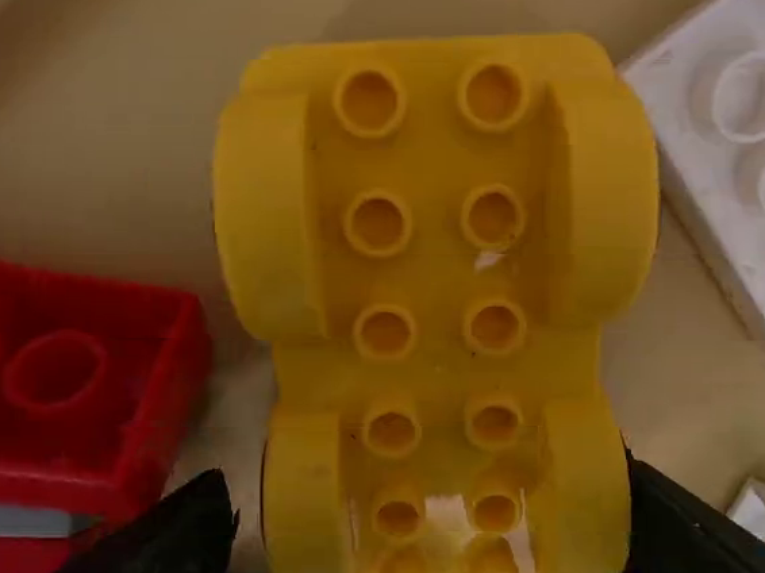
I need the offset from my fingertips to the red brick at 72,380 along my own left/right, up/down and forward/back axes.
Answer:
left by 2.2 in, up by 1.0 in, back by 0.1 in
